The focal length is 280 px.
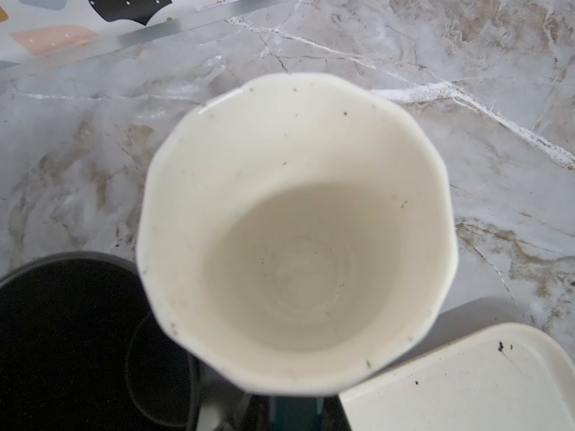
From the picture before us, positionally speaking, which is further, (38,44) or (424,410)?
(38,44)

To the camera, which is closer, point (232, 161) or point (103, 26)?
point (232, 161)

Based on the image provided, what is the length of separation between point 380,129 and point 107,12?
0.906 ft

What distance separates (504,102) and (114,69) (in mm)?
296

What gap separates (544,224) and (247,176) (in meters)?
0.204

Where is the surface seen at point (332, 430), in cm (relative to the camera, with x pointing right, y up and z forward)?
(1.0, -4.5, 6.0)

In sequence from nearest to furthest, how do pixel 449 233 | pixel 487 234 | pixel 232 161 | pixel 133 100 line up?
pixel 449 233 < pixel 232 161 < pixel 487 234 < pixel 133 100

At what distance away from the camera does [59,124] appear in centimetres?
22.5

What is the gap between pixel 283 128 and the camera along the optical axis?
98mm

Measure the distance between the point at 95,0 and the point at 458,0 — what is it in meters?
0.289

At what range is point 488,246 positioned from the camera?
0.597 ft

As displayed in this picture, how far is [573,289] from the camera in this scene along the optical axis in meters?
0.171

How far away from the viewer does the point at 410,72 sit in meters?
0.223

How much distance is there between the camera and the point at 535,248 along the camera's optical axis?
0.590 ft

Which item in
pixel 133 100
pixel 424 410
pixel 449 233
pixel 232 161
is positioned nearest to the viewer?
pixel 449 233

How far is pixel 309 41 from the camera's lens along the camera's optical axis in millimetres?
235

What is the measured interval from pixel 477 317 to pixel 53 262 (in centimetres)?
21.3

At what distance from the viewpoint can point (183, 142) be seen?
0.087 meters

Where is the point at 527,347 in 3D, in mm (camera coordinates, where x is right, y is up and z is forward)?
(146, -75, 160)

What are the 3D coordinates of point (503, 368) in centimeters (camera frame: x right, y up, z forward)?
(13.0, -8.6, 15.7)

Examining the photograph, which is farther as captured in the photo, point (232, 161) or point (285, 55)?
point (285, 55)

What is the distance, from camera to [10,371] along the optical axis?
3.94 inches

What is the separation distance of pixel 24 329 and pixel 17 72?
0.233 m
